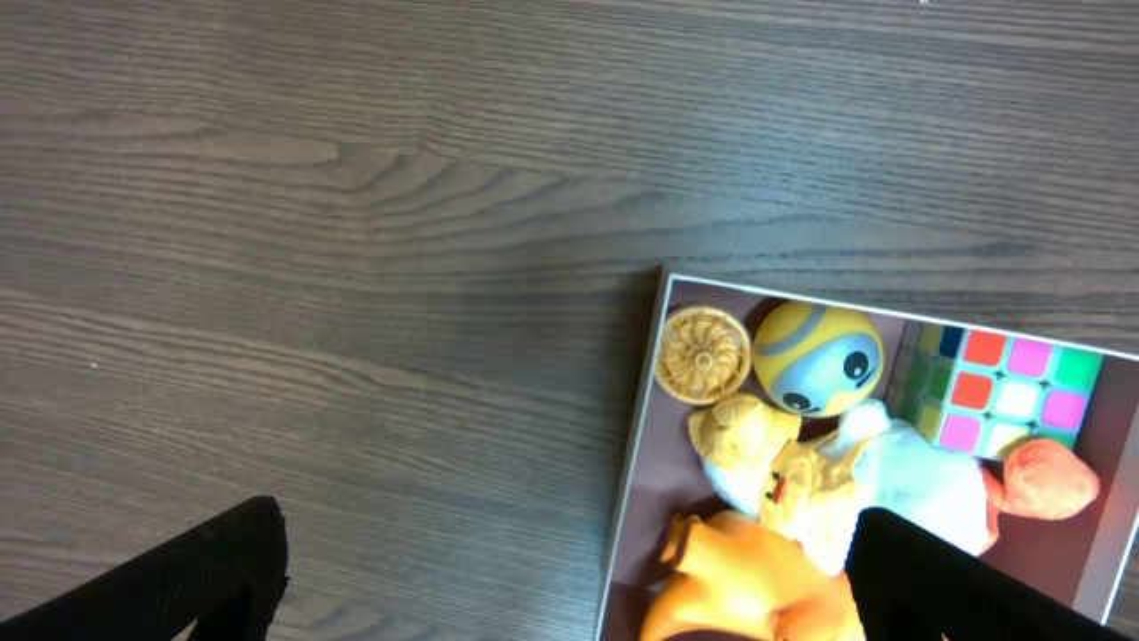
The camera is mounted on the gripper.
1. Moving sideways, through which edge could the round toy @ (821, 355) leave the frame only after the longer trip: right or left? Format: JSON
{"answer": "left"}
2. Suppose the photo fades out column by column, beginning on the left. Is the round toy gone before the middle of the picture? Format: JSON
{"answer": "no"}
